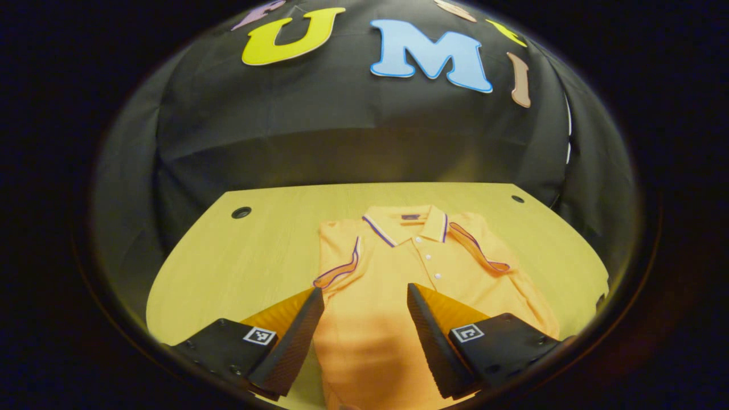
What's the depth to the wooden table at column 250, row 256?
About 27.0 cm
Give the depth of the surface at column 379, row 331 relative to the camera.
About 16.1 cm
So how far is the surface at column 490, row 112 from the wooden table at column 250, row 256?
About 78.5 cm
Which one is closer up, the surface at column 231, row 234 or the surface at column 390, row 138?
The surface at column 231, row 234
